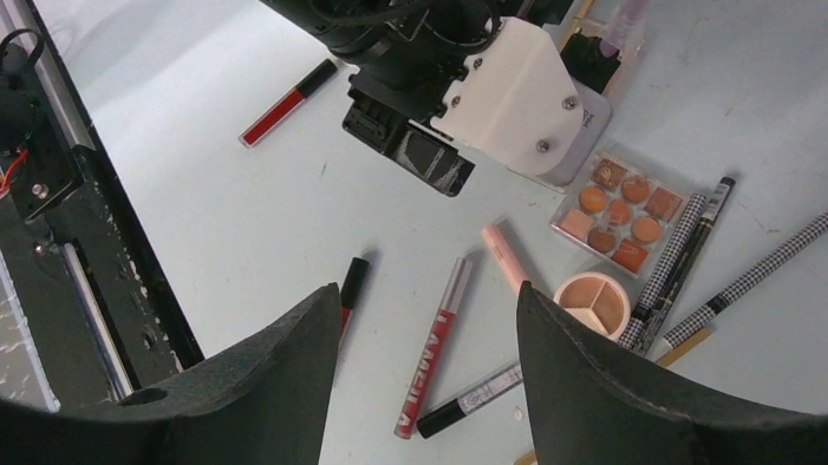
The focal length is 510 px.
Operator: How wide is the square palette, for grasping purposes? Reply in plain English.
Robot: 7.2 cm wide.
